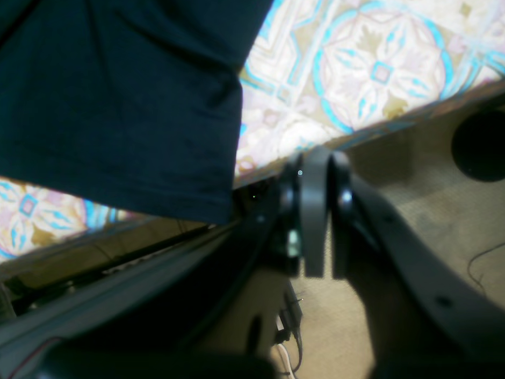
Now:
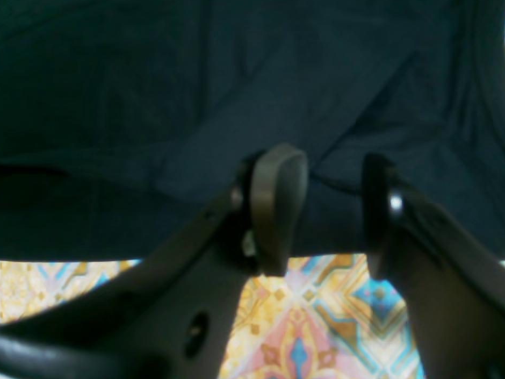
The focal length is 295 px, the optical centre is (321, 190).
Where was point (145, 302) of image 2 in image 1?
on the gripper
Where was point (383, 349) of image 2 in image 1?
[275, 67]
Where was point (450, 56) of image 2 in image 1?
out of view
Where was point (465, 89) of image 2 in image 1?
out of view
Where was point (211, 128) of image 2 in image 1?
out of view
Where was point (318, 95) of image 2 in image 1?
out of view
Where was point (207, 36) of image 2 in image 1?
out of view
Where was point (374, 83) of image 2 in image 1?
out of view
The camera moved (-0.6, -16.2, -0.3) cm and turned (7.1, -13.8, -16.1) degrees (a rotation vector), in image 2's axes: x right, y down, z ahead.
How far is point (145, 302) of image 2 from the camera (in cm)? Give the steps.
Same point in image 1: it moves with the camera, so can't triangulate
Estimated depth ≈ 5.4 cm
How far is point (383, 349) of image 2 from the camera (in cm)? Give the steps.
Same point in image 1: (275, 67)
Lens distortion: small
Without the rotation = (275, 67) rotated by (-7.1, 13.8, 16.1) degrees = (376, 109)
Disparity in y = 109 - 349 = -240 px
Pixels from centre = 109 - 190 = -81 px
Depth = (focal length * move down - pixels from centre * move ahead) / disparity = (295 * (-16.2) - (-81) * (-0.3)) / (-240) = (-4779 - 24.3) / (-240) = -4803.3 / (-240) = 20.0 cm
